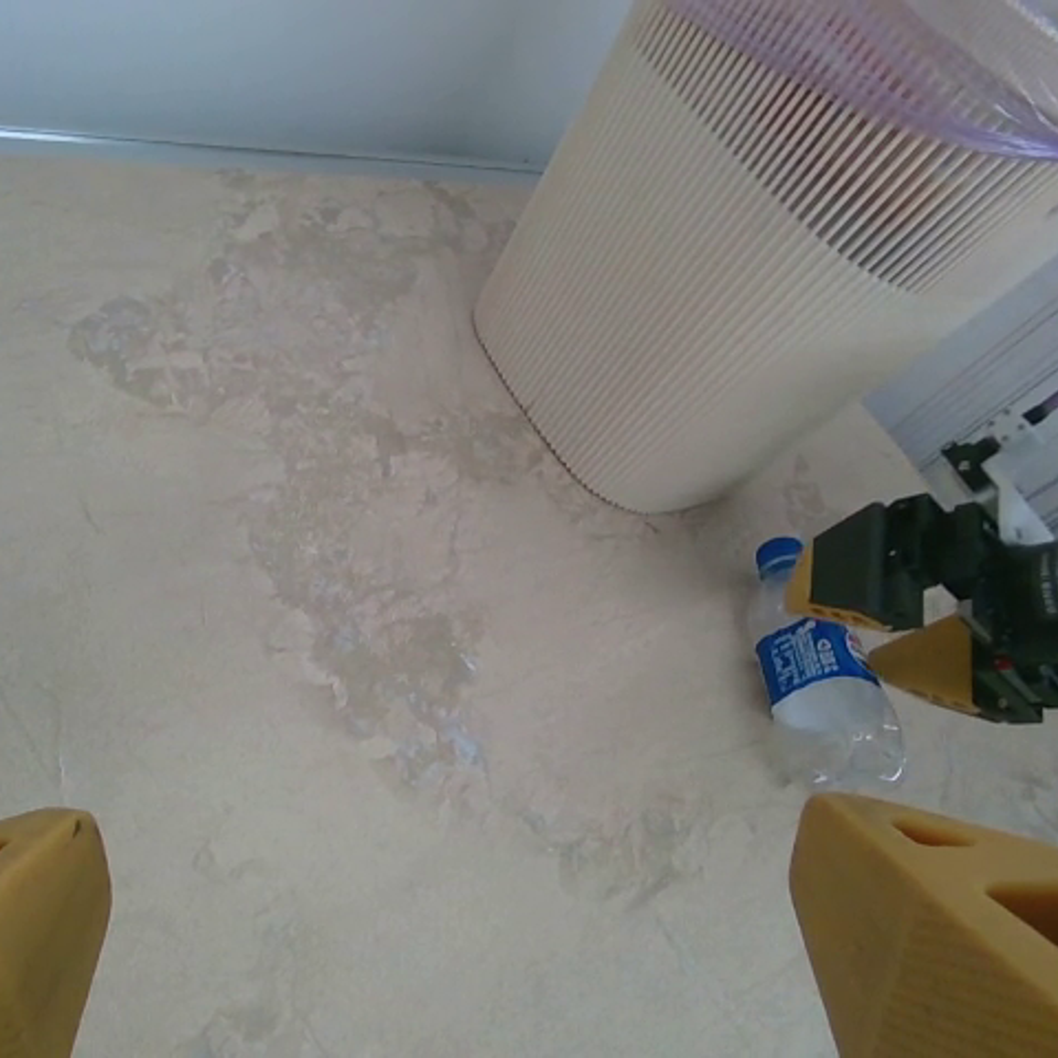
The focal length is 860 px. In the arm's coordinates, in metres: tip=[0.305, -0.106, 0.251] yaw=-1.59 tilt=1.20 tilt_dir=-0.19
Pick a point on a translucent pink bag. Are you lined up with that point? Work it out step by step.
Translucent pink bag: at (882, 56)
Where the gripper would land, going straight down: below the picture
Error right in the picture: about 0.169 m
Error up in the picture: about 0.316 m
Picture right, in the arm's axes = (cos(yaw), sin(yaw)) = (cos(-1.59), sin(-1.59)) = (-0.019, -1.000)
Picture up, in the arm's axes = (-sin(yaw), cos(yaw)) = (1.000, -0.019)
Move = error right * picture right + error up * picture up = 0.169 * (-0.019, -1.000) + 0.316 * (1.000, -0.019) = (0.313, -0.175) m
New position = tip + move = (0.305, -0.106) + (0.313, -0.175) = (0.618, -0.281) m
Distance to move = sqrt(0.313^2 + (-0.175)^2) = 0.359 m
Lined up (within 0.02 m)? 0.359 >= 0.02, so no
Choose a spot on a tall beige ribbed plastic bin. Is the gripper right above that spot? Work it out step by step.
Tall beige ribbed plastic bin: at (730, 287)
Where the gripper would land, going straight down: below the picture
Error right in the picture: about 0.184 m
Error up in the picture: about 0.317 m
Picture right, in the arm's axes = (cos(yaw), sin(yaw)) = (cos(-1.59), sin(-1.59)) = (-0.019, -1.000)
Picture up, in the arm's axes = (-sin(yaw), cos(yaw)) = (1.000, -0.019)
Move = error right * picture right + error up * picture up = 0.184 * (-0.019, -1.000) + 0.317 * (1.000, -0.019) = (0.314, -0.190) m
New position = tip + move = (0.305, -0.106) + (0.314, -0.190) = (0.619, -0.296) m
Distance to move = sqrt(0.314^2 + (-0.190)^2) = 0.367 m
Lined up (within 0.02 m)? 0.367 >= 0.02, so no
